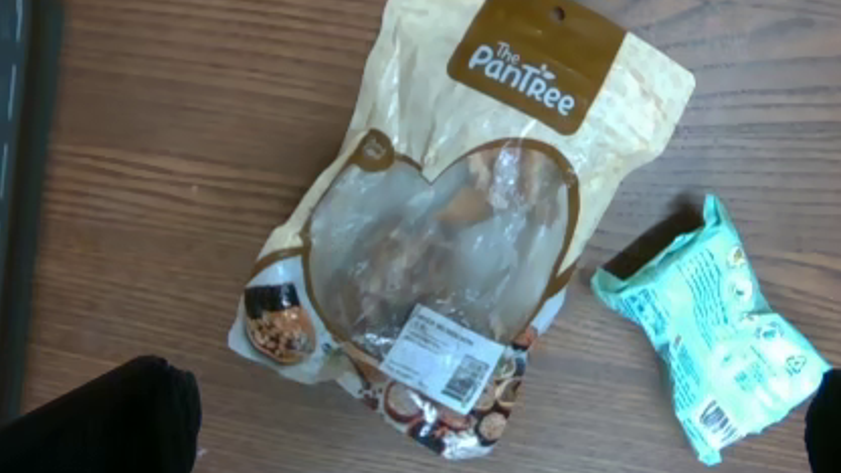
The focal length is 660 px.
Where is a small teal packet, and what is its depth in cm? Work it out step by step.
Position in the image: (716, 330)
Endpoints: (644, 233), (772, 425)
Size in the image = sqrt((772 - 644)^2 + (425 - 233)^2) = 231 px
True size ≈ 10.9 cm
Depth = focal length * true size / size in the image = 660 * 10.9 / 231 = 31.1 cm
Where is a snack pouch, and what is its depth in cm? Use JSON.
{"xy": [461, 237], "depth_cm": 31.3}
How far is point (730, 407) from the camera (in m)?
0.315
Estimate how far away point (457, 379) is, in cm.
31.1
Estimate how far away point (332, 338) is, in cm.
30.9
